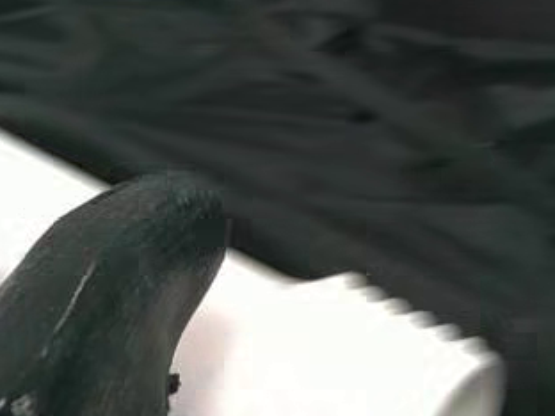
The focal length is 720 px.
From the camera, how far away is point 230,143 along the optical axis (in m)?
0.208

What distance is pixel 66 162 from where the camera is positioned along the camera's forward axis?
0.196 m

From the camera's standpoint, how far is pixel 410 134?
8.38 inches

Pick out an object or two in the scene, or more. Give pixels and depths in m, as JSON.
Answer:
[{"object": "loose leg", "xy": [313, 400], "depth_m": 0.097}]

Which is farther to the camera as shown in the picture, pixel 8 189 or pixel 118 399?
pixel 8 189

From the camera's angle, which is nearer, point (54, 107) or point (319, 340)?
point (319, 340)

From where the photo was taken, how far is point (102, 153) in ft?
0.658

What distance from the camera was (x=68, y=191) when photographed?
0.506 feet

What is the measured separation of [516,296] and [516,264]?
0.043ft

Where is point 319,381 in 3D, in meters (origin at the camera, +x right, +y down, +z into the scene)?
(0.006, 0.023, 0.099)

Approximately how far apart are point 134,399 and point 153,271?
0.042 ft

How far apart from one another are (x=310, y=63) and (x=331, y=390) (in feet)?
0.568

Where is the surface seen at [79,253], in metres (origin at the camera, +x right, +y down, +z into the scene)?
(-0.019, 0.004, 0.072)

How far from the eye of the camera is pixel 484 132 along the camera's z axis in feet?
0.694

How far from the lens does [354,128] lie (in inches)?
8.50

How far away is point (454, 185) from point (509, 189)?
15mm

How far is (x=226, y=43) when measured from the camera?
0.268 meters
